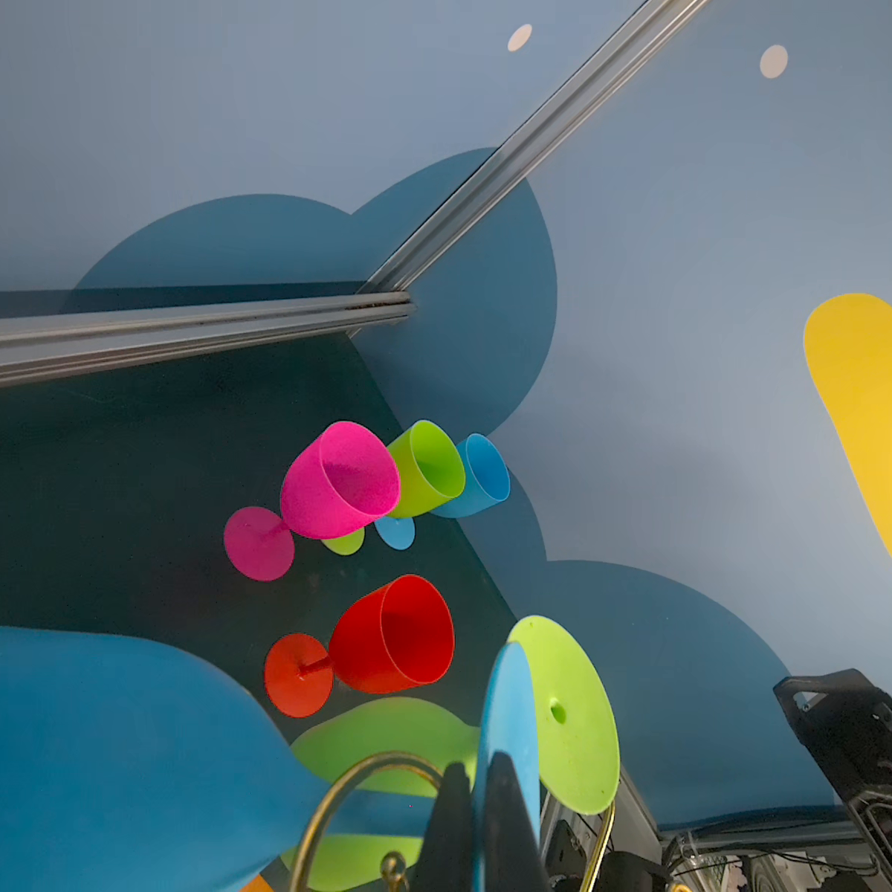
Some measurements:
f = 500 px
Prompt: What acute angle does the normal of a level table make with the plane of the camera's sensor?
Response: 30°

